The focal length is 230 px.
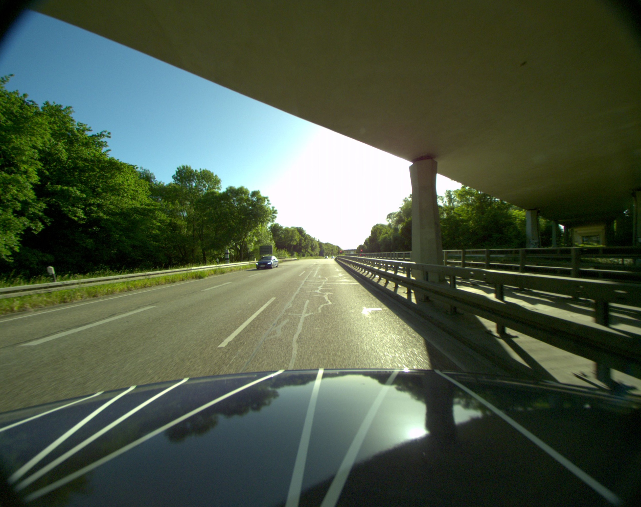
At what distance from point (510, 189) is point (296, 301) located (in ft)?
55.1

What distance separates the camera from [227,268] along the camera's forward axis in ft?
69.2

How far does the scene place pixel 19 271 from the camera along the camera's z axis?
14549 millimetres

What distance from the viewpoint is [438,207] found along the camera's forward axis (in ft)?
29.6

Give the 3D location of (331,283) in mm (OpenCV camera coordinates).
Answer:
(501, 1439, 12022)

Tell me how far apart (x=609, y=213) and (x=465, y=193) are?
24114 millimetres

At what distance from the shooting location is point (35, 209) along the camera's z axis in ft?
50.0

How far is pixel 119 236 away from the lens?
22.6 metres

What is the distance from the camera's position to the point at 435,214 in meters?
8.71

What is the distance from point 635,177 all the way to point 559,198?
646 cm

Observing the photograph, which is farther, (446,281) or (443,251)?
(443,251)

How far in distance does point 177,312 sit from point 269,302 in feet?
8.97

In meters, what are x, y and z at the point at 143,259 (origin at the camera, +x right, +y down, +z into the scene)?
(-23.48, 0.51, 29.60)

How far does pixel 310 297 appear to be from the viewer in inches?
335

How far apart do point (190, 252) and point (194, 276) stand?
42881 millimetres

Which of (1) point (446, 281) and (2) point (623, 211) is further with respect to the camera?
(2) point (623, 211)

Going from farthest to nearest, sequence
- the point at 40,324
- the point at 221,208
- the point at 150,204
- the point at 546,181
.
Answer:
1. the point at 221,208
2. the point at 150,204
3. the point at 546,181
4. the point at 40,324

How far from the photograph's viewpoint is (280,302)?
7766mm

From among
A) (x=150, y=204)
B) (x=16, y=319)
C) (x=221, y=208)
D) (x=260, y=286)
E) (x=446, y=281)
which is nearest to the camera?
(x=446, y=281)

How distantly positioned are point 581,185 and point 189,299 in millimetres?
24957

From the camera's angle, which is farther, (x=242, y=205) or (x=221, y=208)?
(x=242, y=205)

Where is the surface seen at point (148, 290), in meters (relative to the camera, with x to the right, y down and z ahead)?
(-8.70, 1.69, 11.27)

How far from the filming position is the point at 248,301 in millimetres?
8141
